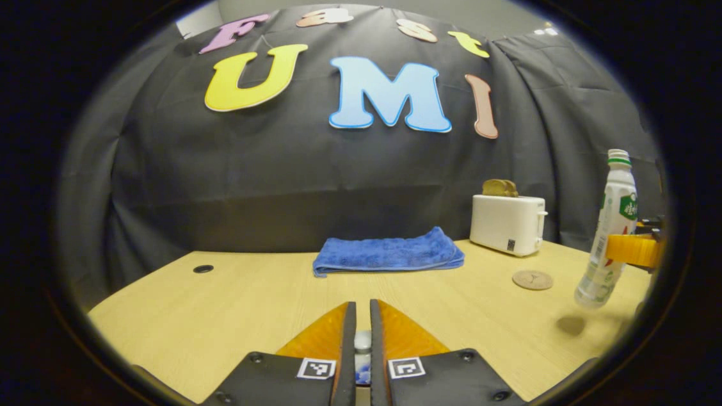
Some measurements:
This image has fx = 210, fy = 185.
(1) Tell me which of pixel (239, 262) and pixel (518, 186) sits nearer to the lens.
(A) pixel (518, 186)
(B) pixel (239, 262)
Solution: (B)
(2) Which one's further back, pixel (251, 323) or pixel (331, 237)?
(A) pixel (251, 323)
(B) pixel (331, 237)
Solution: (B)
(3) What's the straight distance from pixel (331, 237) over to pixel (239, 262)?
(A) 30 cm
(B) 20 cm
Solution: (A)
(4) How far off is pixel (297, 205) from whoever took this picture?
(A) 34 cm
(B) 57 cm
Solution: (B)
